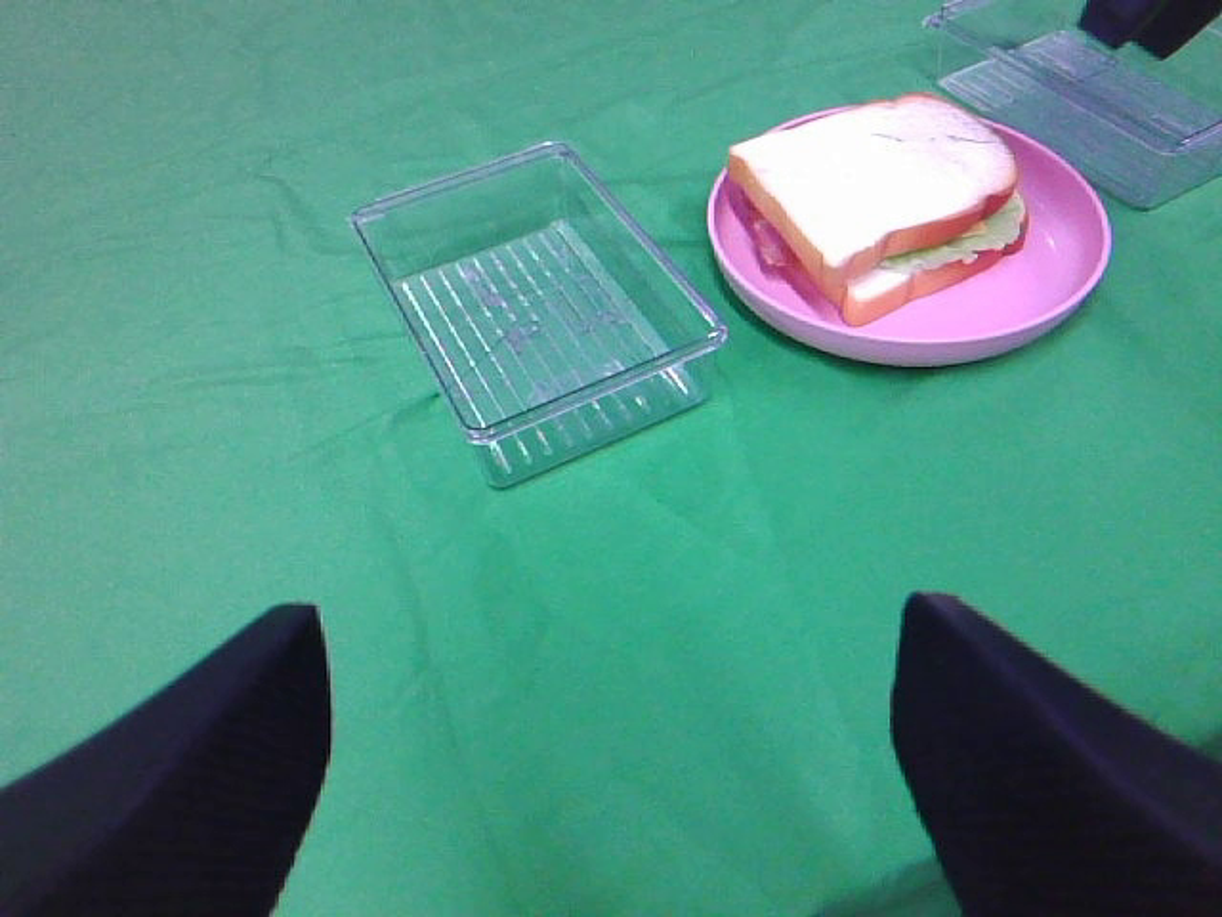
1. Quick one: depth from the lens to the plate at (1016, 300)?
50.1 centimetres
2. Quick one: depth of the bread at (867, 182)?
50.3 centimetres
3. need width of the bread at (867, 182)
13.3 centimetres
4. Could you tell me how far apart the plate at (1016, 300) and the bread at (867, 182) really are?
10.0 centimetres
